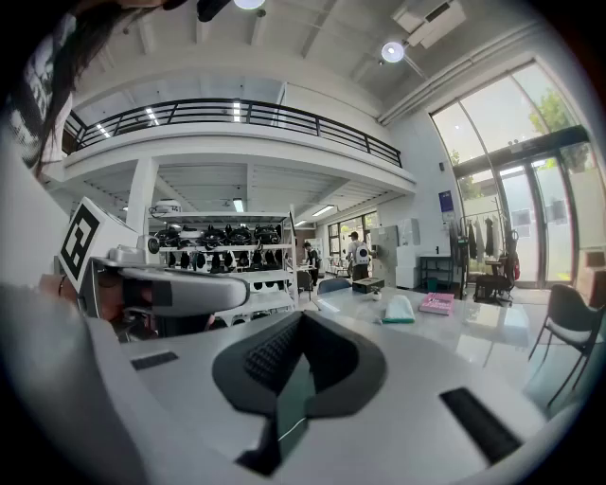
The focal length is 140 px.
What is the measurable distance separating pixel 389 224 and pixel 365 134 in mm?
2523

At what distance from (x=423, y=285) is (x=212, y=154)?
4.75 m

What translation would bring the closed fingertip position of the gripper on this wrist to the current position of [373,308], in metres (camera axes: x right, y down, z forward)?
(0.405, 0.346, 0.614)

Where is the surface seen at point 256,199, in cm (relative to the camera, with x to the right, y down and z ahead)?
(-136.7, -112.5, 390.8)

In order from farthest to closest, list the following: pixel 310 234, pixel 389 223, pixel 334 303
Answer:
pixel 310 234, pixel 389 223, pixel 334 303

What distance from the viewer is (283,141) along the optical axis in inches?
72.48

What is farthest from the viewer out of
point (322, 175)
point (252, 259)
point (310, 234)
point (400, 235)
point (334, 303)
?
point (310, 234)

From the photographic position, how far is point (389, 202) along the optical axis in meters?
3.80

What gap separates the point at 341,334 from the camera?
2.56 inches

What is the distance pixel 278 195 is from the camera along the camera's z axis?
12.427ft

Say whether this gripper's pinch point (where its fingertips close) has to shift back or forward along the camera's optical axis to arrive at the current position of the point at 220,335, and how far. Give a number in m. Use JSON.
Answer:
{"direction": "back", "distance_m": 0.048}

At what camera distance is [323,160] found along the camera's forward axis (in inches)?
81.63

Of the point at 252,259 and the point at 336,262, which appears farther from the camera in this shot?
the point at 336,262

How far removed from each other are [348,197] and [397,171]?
5.529 feet

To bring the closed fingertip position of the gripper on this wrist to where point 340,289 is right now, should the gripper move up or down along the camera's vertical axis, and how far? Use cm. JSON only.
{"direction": "down", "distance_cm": 38.2}

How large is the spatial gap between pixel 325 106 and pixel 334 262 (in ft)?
15.15

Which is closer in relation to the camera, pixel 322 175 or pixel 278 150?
pixel 278 150

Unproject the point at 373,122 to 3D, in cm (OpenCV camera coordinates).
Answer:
(197.4, -328.2, 314.0)

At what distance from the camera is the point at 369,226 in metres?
4.61

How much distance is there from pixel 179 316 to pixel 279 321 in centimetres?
7.7

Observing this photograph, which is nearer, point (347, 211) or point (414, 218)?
point (414, 218)

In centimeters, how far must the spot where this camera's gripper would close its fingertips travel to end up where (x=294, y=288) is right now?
188.9

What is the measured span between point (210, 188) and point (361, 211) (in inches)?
182.85

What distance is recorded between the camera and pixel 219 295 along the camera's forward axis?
0.318ft

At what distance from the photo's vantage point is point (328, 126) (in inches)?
94.38

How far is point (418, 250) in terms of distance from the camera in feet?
9.37

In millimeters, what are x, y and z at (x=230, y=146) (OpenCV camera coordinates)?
(-971, -1225, 1580)
